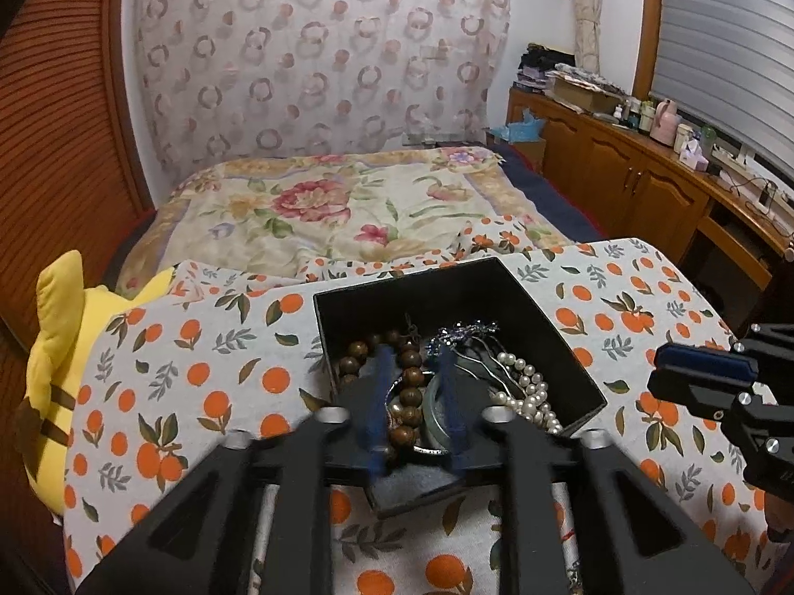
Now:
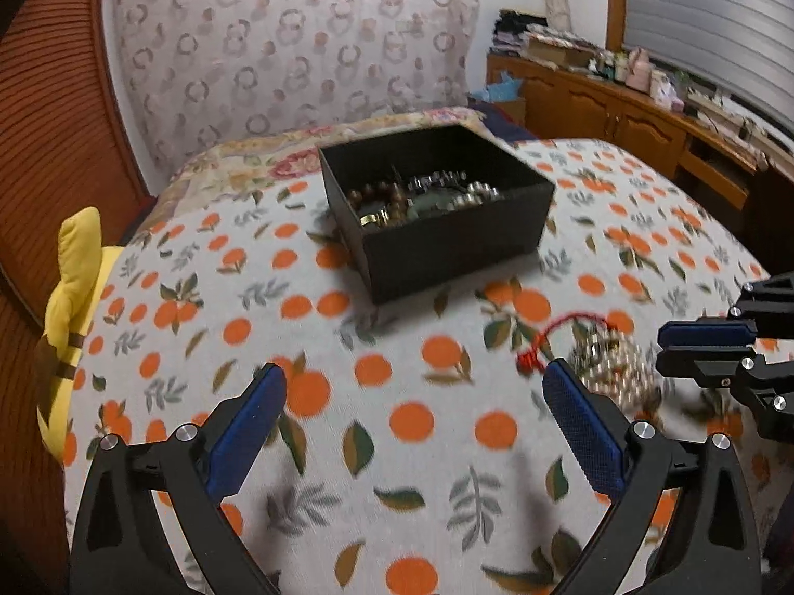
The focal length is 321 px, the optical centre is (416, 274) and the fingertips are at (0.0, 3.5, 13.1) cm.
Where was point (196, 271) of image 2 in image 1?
[176, 411]
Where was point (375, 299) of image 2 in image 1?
[380, 518]
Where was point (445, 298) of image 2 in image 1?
[457, 511]
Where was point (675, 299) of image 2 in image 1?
[687, 483]
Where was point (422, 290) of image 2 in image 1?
[432, 501]
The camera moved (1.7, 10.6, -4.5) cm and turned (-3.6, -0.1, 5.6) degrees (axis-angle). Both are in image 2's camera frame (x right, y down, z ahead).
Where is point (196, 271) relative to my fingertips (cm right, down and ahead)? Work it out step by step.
In image 1: (176, 411)
Lens distortion: too large to triangulate
Depth by eye: about 21.5 cm
Right of the camera: about -17.7 cm
Down from the camera: about -0.3 cm
From the fingertips = (right, down, depth) - fingertips = (-17.7, -0.3, 21.5) - (0.0, 3.5, 13.1) = (-17.7, -3.8, 8.4) cm
Between the fingers? no
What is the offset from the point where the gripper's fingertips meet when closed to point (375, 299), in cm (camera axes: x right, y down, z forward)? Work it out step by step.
In image 1: (380, 518)
Lens distortion: too large to triangulate
Depth by eye: about 18.4 cm
Right of the camera = (x - centre x) * depth / focal length = (375 - 416) * 18.4 / 321 = -2.4 cm
Down from the camera = (y - centre y) * depth / focal length = (299 - 274) * 18.4 / 321 = 1.4 cm
From the fingertips = (right, down, depth) - fingertips = (-2.4, 1.4, 18.4) - (0.0, 3.5, 13.1) = (-2.4, -2.1, 5.3) cm
Between the fingers? no
